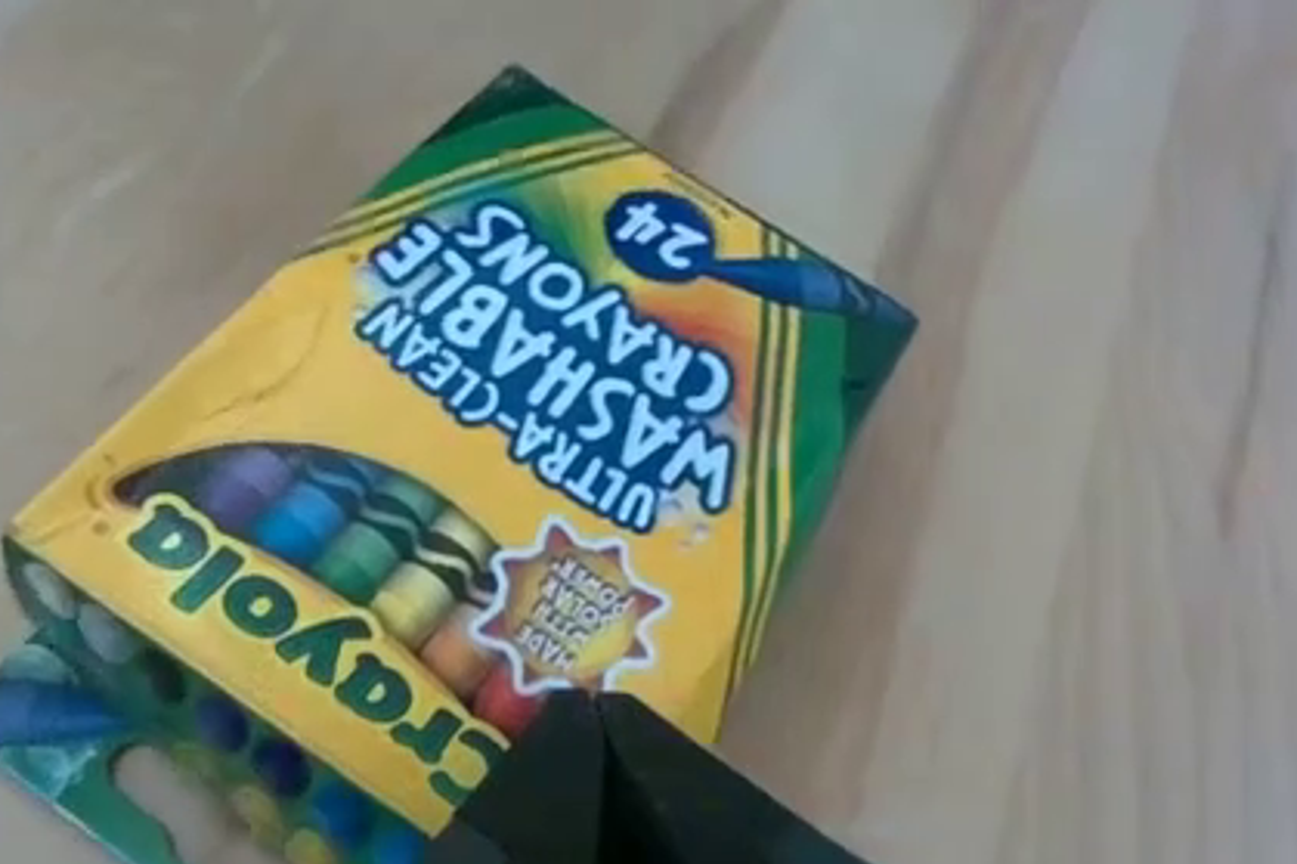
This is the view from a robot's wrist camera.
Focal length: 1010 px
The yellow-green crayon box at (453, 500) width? Close to 10.8 cm.
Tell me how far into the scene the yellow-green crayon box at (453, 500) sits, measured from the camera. Looks like 12.1 cm.
